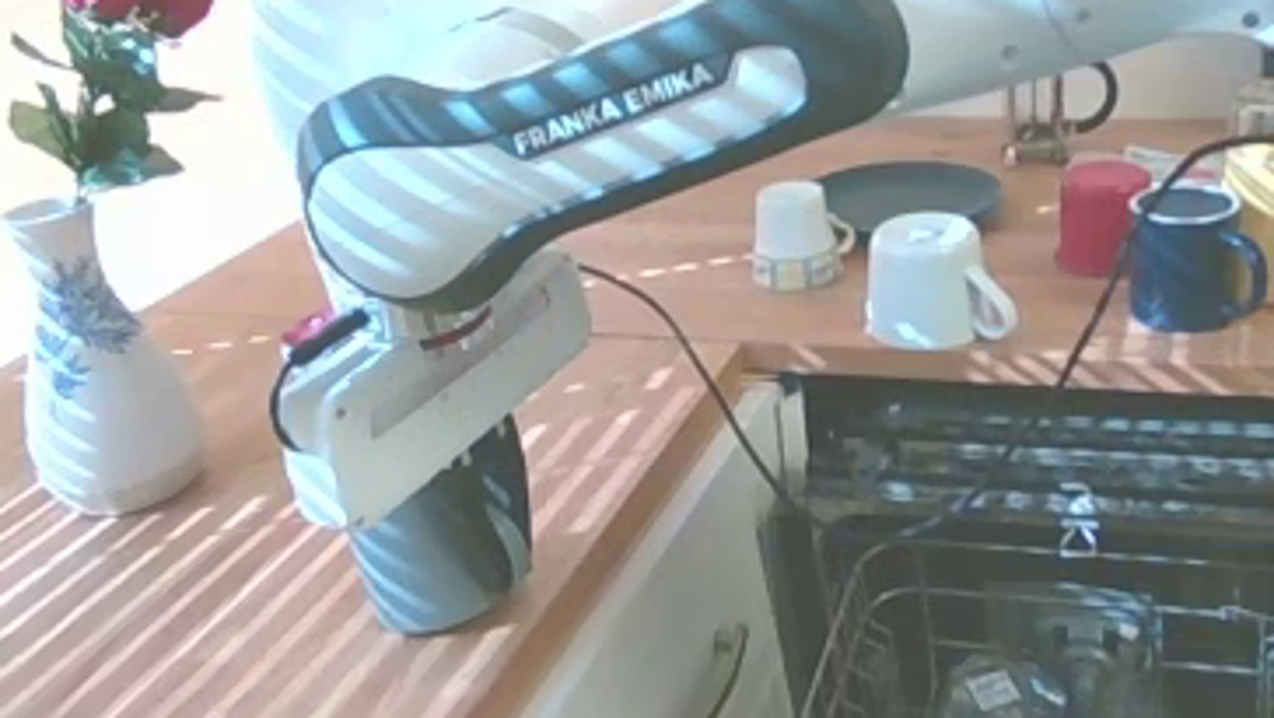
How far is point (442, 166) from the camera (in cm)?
52.4
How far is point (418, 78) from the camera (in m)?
0.552
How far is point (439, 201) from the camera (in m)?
0.528
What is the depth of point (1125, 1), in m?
0.492
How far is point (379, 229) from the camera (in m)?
0.534
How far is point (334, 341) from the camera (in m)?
0.662
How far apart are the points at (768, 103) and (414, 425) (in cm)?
30.3
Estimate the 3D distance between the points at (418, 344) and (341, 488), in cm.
8.0
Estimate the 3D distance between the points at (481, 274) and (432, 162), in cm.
5.0
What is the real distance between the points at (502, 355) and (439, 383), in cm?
4.6
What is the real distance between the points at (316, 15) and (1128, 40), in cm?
35.2
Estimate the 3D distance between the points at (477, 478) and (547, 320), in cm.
9.5
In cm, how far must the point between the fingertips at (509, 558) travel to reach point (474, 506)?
5.5
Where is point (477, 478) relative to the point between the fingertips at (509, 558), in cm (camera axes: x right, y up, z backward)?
-0.7, 5.2, 4.5
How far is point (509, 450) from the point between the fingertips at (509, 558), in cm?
7.0
